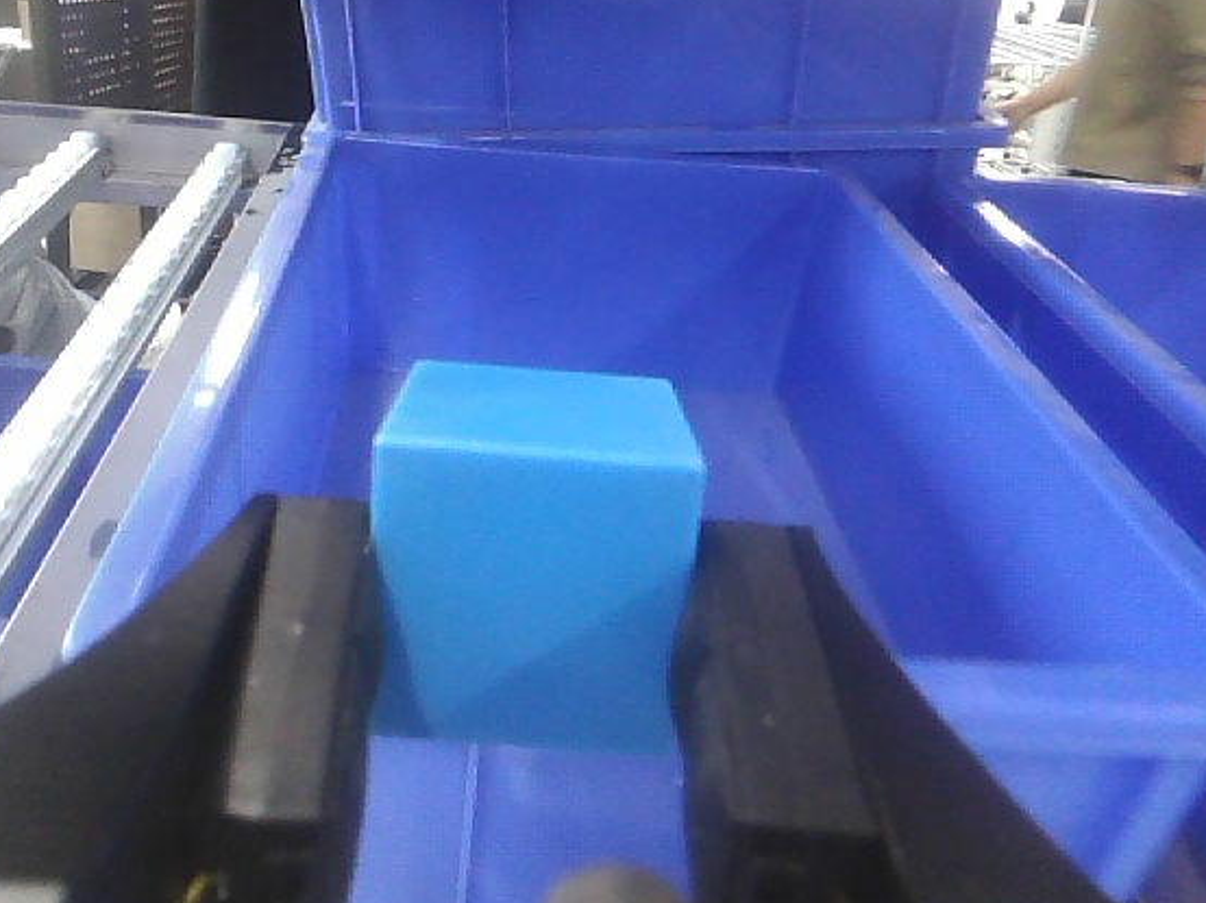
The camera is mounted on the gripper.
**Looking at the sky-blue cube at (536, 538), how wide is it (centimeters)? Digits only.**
3.3

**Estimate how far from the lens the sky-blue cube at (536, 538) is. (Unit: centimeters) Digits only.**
11.1

